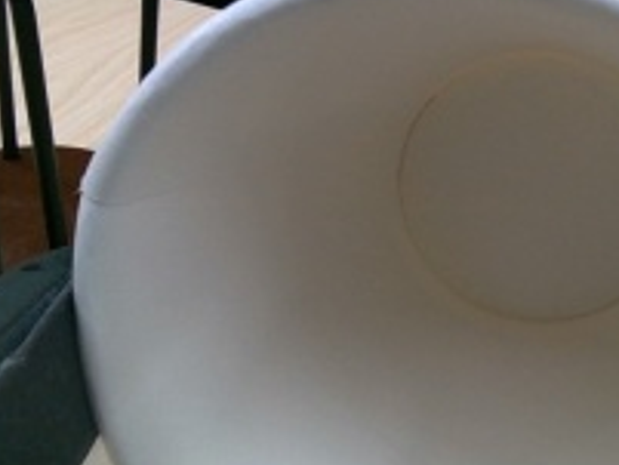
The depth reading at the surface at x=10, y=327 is 63 mm.
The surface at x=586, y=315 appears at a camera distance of 91 mm.
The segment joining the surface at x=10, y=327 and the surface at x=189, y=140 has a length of 23 mm.
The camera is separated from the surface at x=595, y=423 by 81 mm.
